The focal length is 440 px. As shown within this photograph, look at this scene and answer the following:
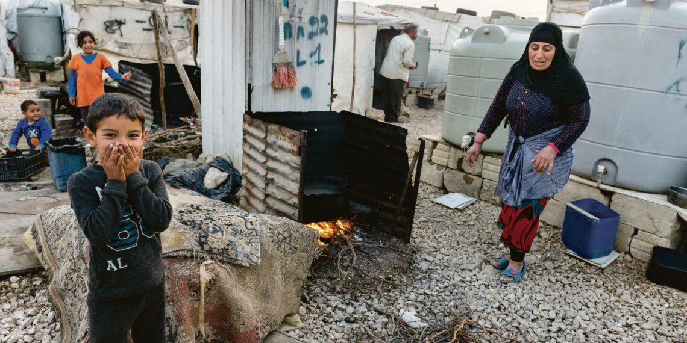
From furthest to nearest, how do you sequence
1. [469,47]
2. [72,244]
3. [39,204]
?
[469,47] > [39,204] > [72,244]

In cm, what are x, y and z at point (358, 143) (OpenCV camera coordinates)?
(16, -28, 445)

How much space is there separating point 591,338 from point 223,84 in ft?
14.5

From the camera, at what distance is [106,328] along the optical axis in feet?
6.06

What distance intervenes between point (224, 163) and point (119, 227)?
359 centimetres

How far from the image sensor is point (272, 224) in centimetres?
324

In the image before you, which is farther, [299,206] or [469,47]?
[469,47]

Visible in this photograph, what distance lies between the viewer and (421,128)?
10.6 metres

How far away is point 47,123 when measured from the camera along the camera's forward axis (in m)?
5.77

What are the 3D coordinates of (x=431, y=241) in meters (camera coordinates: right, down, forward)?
(0.91, 0.72, 4.57)

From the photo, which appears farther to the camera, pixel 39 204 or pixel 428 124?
pixel 428 124

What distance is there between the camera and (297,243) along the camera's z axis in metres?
3.31

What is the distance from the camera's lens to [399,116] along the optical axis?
38.8ft

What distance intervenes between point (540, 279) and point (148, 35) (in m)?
12.2

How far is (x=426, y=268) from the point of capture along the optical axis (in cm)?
399

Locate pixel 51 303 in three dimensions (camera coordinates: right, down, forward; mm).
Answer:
(-1952, 885, 2947)

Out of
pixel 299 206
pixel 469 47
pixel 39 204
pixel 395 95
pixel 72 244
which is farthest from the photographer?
pixel 395 95

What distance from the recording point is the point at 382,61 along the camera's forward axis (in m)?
12.4

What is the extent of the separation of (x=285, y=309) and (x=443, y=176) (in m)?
3.60

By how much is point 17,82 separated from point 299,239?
461 inches

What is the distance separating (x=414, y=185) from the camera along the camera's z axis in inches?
160

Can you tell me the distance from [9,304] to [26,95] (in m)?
10.3

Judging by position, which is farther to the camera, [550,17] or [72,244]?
[550,17]
